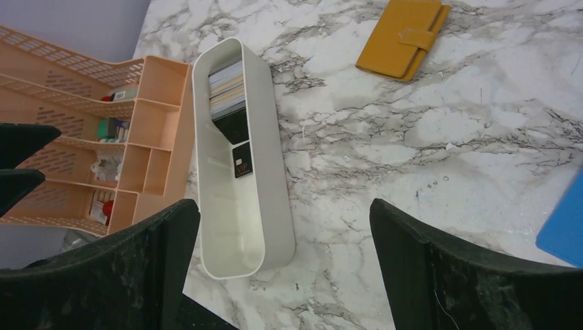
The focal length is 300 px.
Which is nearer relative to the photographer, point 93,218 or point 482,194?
point 482,194

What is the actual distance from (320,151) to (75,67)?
0.563 meters

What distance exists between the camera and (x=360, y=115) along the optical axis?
39.9 centimetres

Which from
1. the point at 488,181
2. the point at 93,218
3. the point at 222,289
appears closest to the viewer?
the point at 488,181

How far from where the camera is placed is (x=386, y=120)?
37.9 centimetres

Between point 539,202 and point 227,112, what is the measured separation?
395 mm

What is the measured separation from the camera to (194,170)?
0.537m

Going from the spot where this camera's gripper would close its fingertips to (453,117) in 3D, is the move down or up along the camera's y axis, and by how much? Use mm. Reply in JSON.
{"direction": "up", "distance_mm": 76}

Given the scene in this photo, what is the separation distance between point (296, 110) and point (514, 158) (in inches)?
10.96

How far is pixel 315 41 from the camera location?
0.458 m

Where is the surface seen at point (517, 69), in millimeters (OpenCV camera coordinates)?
(242, -105, 317)

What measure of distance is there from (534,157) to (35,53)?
823mm

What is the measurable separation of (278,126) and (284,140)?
0.99 inches

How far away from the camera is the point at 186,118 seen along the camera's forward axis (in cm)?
53.7

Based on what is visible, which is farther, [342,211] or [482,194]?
[342,211]

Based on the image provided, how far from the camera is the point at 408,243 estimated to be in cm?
9.9

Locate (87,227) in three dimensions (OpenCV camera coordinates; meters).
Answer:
(-0.389, 0.114, 0.559)

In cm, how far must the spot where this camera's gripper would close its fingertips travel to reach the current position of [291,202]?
28.0

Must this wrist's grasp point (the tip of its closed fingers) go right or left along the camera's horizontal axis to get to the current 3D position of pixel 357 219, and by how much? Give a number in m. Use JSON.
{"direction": "right", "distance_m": 0.086}

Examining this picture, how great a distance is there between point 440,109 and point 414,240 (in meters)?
0.304

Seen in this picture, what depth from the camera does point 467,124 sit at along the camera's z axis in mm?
332

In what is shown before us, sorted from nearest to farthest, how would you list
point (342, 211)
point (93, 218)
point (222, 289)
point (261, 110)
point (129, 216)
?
point (342, 211) < point (261, 110) < point (222, 289) < point (129, 216) < point (93, 218)

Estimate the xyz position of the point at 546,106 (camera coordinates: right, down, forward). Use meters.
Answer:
(0.257, -0.061, 0.299)

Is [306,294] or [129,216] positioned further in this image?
[129,216]

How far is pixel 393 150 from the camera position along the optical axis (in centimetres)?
36.8

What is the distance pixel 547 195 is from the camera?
285 mm

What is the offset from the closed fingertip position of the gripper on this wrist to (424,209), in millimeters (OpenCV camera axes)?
(155, 30, 189)
